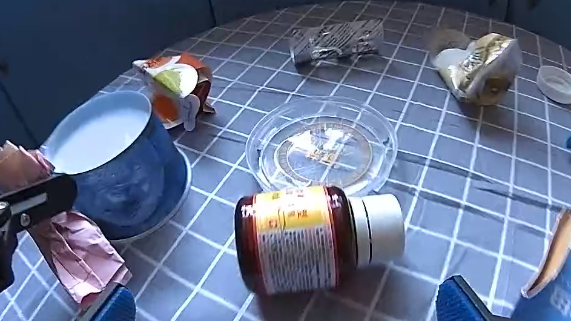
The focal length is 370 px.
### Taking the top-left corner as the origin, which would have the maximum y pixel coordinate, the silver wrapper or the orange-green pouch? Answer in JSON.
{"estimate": "the orange-green pouch"}

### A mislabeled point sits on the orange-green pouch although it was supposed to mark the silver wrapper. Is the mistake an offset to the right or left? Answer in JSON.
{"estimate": "left"}

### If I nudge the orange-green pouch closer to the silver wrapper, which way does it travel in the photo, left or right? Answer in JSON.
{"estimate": "right"}

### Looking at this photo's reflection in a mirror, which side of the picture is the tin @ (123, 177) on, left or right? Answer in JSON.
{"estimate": "right"}

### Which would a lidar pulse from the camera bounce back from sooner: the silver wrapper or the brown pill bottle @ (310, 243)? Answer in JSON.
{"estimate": "the brown pill bottle"}

